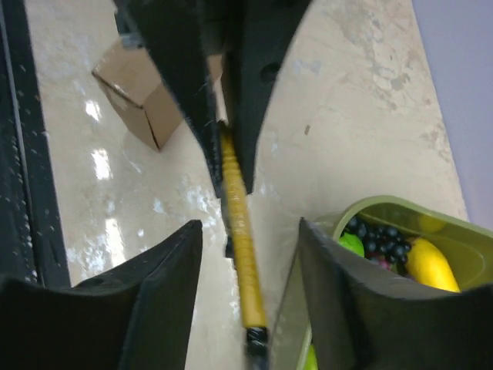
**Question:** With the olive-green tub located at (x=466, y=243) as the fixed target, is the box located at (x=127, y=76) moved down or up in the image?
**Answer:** down

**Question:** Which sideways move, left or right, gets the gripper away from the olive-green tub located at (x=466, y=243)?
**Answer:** left

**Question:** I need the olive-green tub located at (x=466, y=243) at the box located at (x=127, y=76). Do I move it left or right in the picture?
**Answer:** left

